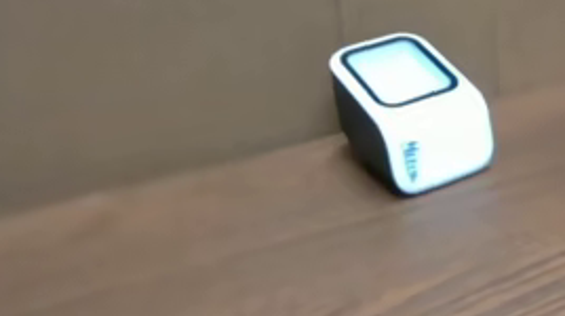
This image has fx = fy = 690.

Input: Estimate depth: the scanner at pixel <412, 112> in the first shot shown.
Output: about 503mm
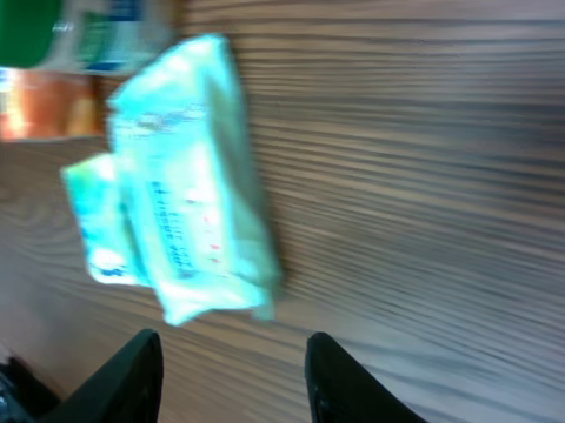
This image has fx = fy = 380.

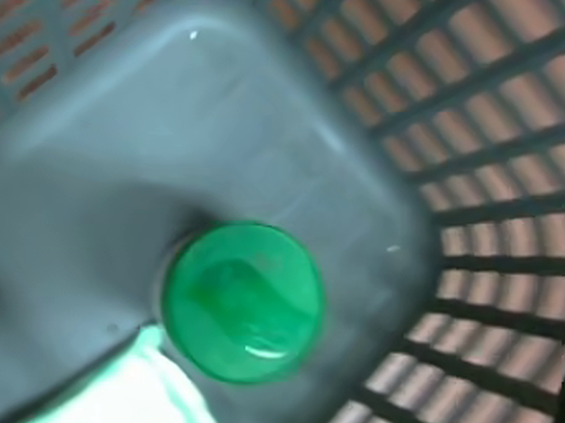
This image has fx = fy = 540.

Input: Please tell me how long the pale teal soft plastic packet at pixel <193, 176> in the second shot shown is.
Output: about 120mm
